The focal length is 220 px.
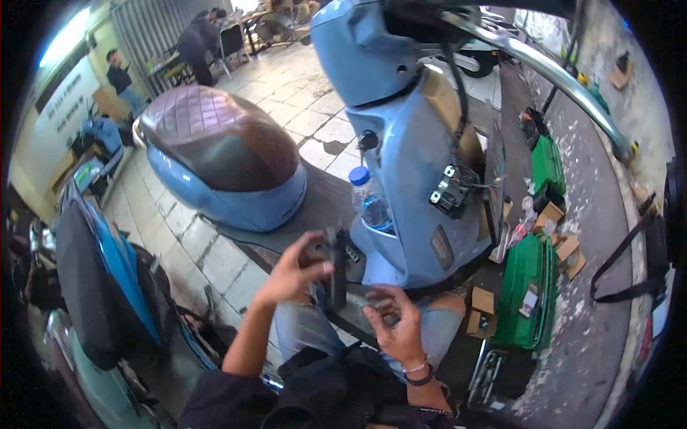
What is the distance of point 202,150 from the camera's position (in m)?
0.529

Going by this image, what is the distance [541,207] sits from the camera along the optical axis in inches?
40.50

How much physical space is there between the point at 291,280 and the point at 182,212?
1.569 meters

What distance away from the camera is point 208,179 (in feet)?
1.891

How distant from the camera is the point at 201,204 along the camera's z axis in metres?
0.661

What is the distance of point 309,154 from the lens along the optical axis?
1.521m

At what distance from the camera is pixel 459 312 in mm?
456

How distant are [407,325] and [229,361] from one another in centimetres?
35.1

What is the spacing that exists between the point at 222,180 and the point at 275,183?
0.167m

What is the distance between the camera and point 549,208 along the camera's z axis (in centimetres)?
98.3

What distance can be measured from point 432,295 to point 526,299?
601 millimetres

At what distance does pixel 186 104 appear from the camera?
0.566m

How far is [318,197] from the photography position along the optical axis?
0.892 metres

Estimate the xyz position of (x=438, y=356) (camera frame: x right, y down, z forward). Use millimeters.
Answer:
(239, 366, 435)

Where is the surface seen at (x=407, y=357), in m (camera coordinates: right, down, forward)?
(0.102, 0.237, 0.292)

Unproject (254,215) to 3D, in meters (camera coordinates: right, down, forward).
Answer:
(-0.300, 0.011, 0.692)

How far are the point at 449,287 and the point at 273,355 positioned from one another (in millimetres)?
908
